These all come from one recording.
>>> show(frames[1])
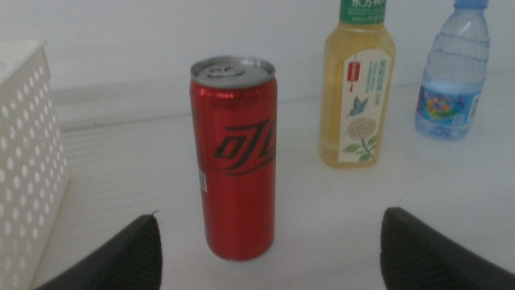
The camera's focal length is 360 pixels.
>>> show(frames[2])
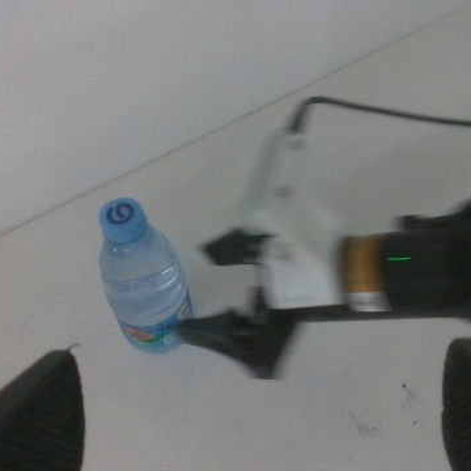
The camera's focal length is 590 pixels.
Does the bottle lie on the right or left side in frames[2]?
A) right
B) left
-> B)
